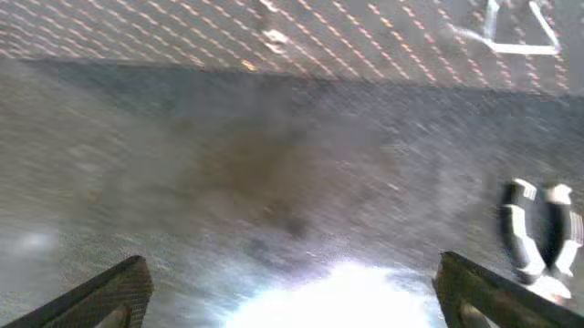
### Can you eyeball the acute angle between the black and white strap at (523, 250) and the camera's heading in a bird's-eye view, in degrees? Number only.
3

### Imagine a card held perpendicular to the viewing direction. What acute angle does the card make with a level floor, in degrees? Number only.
11

